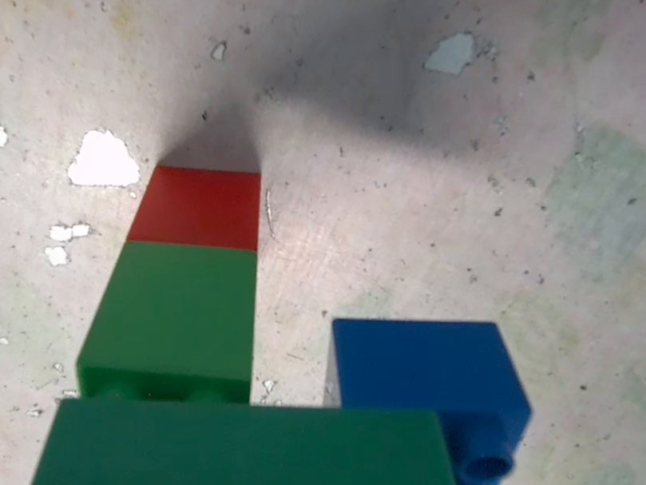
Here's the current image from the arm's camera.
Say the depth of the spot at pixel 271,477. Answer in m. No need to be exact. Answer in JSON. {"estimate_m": 0.07}
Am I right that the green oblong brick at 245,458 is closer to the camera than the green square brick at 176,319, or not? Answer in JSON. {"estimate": true}
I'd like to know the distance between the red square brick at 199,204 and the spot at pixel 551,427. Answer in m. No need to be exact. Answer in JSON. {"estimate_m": 0.17}
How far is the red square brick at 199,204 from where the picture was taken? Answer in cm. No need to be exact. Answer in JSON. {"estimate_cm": 14}
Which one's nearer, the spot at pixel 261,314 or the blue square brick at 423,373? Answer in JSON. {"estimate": "blue square brick at 423,373"}
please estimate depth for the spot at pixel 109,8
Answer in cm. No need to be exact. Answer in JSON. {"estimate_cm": 13}
